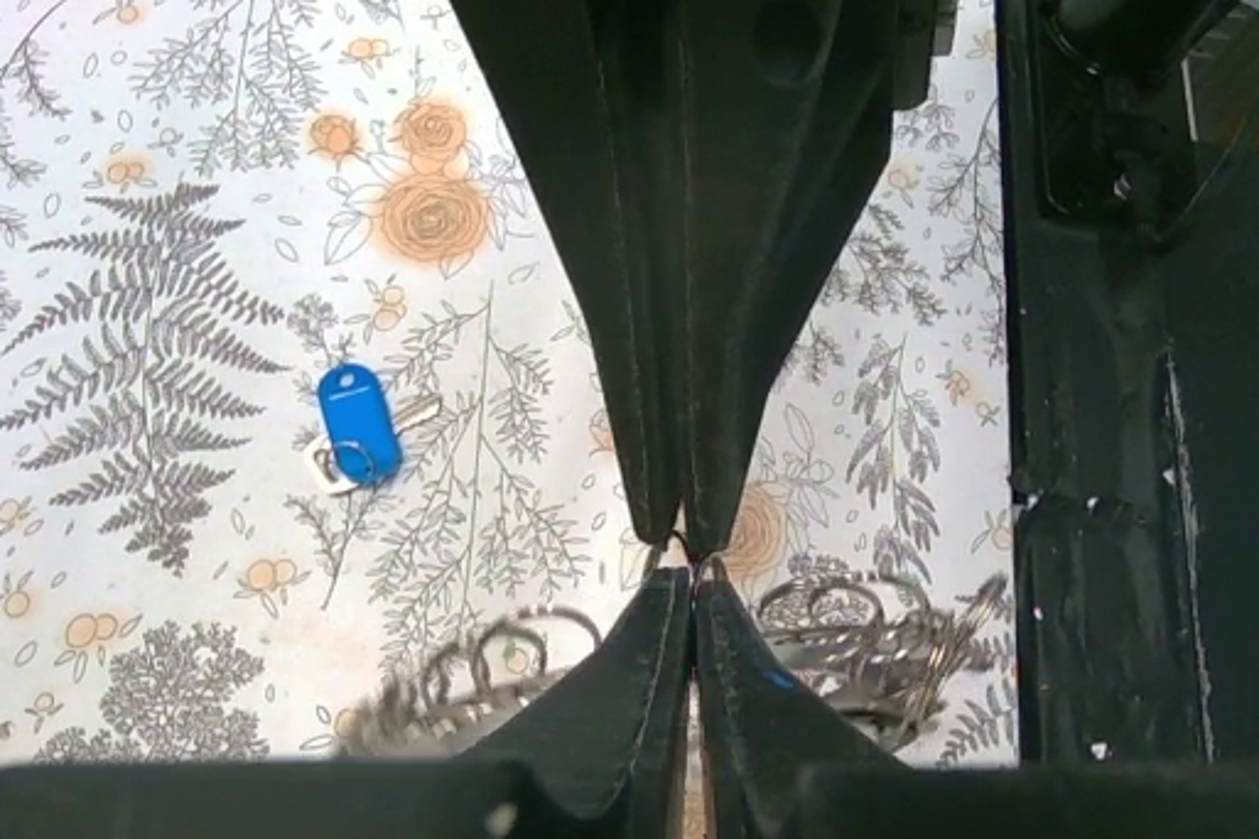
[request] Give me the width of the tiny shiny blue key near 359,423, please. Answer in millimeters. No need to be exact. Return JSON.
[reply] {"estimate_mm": 24}
